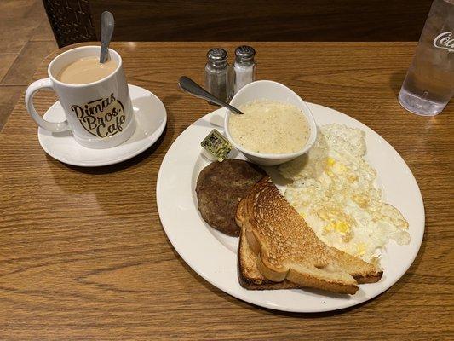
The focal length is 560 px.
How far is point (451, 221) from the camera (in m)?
0.613
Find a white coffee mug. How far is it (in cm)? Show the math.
Position in the image: (89, 102)
Edge pixels: (48, 73), (133, 133)
Span in the image = sqrt((133 - 48)**2 + (133 - 73)**2) = 104 px
Actual span ~ 11.7 cm
Depth = focal length * actual span / span in the image = 560 * 11.7 / 104 = 63.0 cm
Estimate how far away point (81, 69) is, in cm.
63.4
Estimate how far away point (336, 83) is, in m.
0.787
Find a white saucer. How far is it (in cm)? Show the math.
Position in the image: (112, 155)
Edge pixels: (44, 150), (165, 118)
Span in the image = sqrt((165 - 44)**2 + (150 - 118)**2) = 125 px
Actual span ~ 14.9 cm
Depth = focal length * actual span / span in the image = 560 * 14.9 / 125 = 66.8 cm
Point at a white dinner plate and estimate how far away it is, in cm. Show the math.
Position in the image: (223, 246)
Edge pixels: (159, 210), (422, 228)
Span in the image = sqrt((422 - 159)**2 + (228 - 210)**2) = 264 px
Actual span ~ 27.7 cm
Depth = focal length * actual span / span in the image = 560 * 27.7 / 264 = 58.8 cm
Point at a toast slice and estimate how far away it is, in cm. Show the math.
Position in the image: (290, 248)
Edge pixels: (236, 216), (357, 289)
Span in the image = sqrt((357 - 236)**2 + (289 - 216)**2) = 141 px
Actual span ~ 14.3 cm
Depth = focal length * actual span / span in the image = 560 * 14.3 / 141 = 56.8 cm
